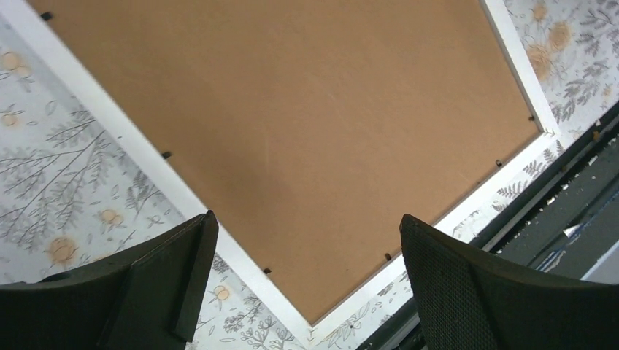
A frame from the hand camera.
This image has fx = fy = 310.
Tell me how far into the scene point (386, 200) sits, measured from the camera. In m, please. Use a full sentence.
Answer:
From the lens, point (386, 200) is about 0.294 m away.
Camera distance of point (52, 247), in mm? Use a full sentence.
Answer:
Seen from the camera, point (52, 247) lies at a depth of 252 mm.
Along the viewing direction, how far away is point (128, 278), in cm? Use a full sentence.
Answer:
The distance from the camera to point (128, 278) is 7.8 cm.
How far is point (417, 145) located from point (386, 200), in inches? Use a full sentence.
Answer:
Going straight from point (417, 145) to point (386, 200) covers 2.3 in.
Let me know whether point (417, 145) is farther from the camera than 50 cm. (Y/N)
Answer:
N
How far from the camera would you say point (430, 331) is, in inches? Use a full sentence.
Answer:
Point (430, 331) sits 4.3 in from the camera.
